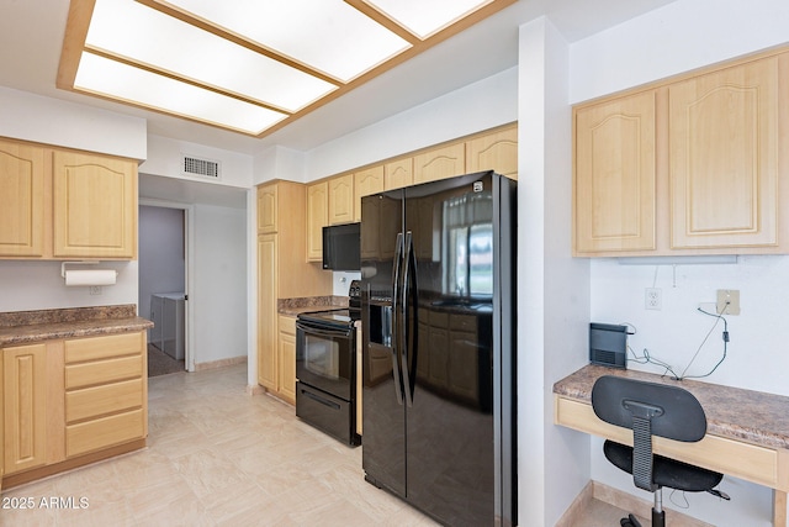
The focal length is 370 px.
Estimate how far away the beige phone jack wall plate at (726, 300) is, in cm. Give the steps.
Opposite edges: (728, 289), (728, 315)
Real size ≈ 13.1 cm
Apparent size = 315 - 289 = 26 px
Distance = focal length × real size / apparent size = 370 × 13.1 / 26 = 186.4 cm
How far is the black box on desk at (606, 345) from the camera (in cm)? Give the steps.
Opposite edges: (608, 323), (608, 367)
Real size ≈ 25.7 cm
Apparent size = 367 - 323 = 44 px
Distance = focal length × real size / apparent size = 370 × 25.7 / 44 = 216.1 cm
